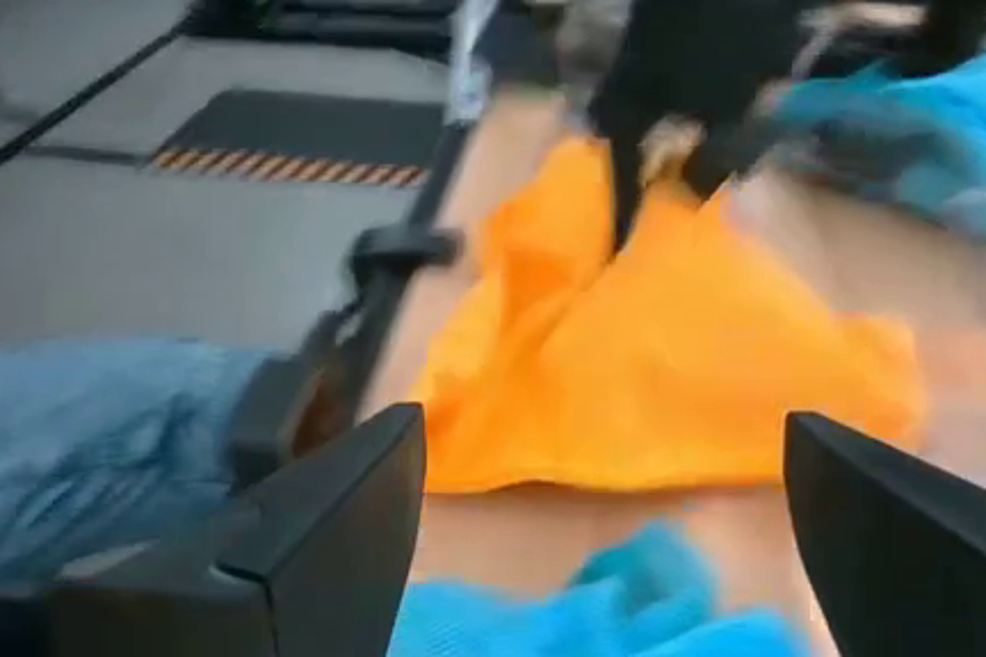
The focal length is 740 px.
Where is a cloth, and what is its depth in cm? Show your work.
Position in the image: (619, 372)
Edges: (666, 193), (669, 488)
Size in the image = √((669 − 666)² + (488 − 193)²) = 295 px
True size ≈ 12.0 cm
Depth = focal length × true size / size in the image = 740 × 12.0 / 295 = 30.1 cm
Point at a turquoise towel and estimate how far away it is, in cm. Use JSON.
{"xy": [934, 138], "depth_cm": 40.9}
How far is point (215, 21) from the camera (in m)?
0.623
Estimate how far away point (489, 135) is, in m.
0.514
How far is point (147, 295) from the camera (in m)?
1.632
